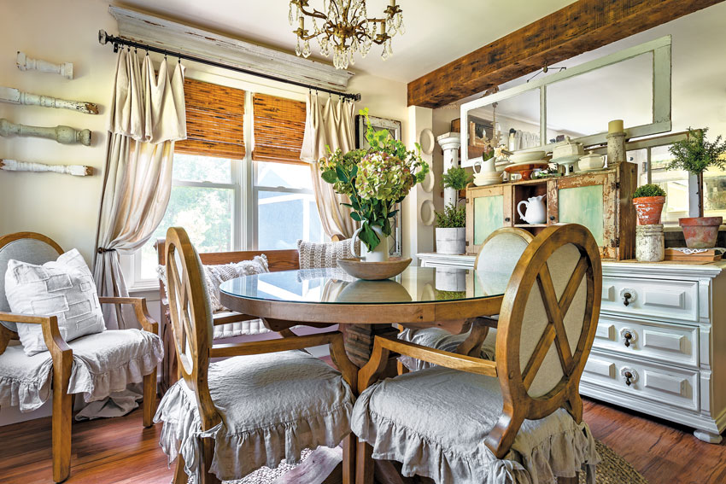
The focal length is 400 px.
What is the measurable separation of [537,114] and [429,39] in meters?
1.09

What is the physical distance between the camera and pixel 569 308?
1.07m

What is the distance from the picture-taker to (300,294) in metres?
1.38

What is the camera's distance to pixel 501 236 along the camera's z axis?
2.10 meters

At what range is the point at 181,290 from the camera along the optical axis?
4.04 ft

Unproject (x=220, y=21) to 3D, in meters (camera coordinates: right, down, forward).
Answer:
(-1.08, -1.68, 3.05)

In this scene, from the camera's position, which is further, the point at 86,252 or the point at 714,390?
the point at 86,252

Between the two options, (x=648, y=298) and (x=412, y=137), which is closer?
(x=648, y=298)

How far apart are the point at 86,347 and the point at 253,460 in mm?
1300

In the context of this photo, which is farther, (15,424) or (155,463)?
(15,424)

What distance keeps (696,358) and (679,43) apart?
265cm

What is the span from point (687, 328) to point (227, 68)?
349 centimetres

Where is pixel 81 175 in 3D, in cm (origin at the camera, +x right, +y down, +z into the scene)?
(-183, -43, 260)

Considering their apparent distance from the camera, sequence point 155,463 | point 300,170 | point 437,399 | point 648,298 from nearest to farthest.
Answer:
point 437,399 → point 155,463 → point 648,298 → point 300,170

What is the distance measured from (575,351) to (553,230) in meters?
0.41

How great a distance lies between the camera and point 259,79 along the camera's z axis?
3.38 meters

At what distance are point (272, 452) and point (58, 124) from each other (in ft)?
8.50

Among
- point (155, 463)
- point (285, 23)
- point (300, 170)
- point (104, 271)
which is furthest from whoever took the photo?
point (300, 170)

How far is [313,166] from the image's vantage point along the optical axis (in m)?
3.62

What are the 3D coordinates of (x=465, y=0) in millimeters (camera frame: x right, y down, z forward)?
(709, -1665, 2754)

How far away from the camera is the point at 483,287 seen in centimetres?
153

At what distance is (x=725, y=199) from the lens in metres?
2.88

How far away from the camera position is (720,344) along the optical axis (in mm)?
2043
